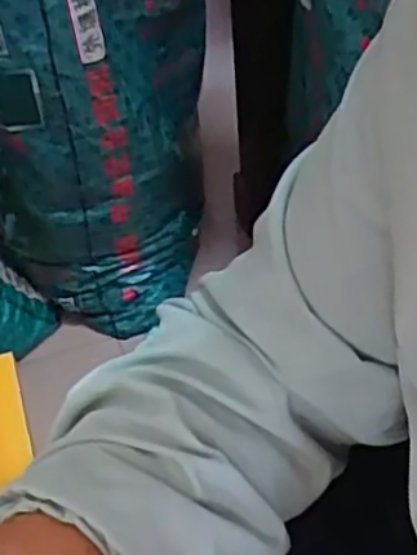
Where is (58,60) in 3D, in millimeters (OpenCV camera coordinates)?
(-149, -215, 796)

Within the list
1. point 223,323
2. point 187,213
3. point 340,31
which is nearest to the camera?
point 223,323

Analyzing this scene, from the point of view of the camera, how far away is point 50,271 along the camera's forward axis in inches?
41.29

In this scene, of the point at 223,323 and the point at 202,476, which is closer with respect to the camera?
the point at 202,476

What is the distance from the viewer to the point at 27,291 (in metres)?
1.07

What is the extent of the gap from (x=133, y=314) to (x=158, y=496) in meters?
0.82

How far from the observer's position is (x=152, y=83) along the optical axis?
922 mm

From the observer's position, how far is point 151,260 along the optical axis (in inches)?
42.18

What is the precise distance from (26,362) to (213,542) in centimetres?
80.7

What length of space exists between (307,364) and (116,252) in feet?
2.44

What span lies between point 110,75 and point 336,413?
610mm

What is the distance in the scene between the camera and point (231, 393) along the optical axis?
314 mm

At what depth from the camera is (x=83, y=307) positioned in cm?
108.6

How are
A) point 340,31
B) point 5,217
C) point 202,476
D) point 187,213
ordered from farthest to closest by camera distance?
1. point 187,213
2. point 5,217
3. point 340,31
4. point 202,476

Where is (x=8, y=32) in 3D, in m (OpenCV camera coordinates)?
(-0.189, -0.230, 0.754)

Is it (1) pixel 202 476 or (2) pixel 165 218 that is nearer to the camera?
(1) pixel 202 476

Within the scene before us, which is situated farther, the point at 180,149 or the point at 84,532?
the point at 180,149

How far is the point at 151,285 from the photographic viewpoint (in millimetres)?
1096

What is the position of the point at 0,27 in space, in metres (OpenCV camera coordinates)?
(-0.195, -0.233, 0.751)

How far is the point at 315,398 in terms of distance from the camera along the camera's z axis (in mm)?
311

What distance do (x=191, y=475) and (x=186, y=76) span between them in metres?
0.74

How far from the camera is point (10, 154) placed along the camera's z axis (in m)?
0.91

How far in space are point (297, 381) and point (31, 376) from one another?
767mm
